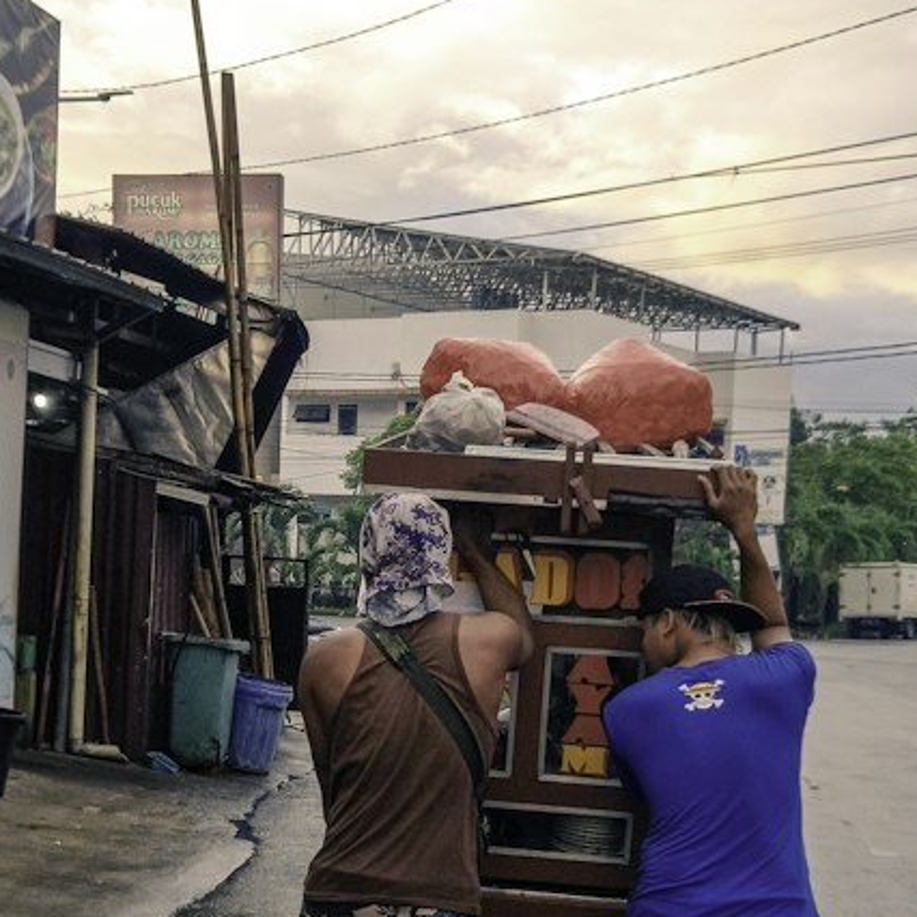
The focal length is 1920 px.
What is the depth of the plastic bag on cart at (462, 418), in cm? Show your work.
Endpoints: (407, 434), (506, 434)
Actual span ≈ 26.3 cm
Span in pixels = 506 - 407 = 99 px
Depth = focal length * actual span / span in pixels = 1920 * 26.3 / 99 = 510.1 cm
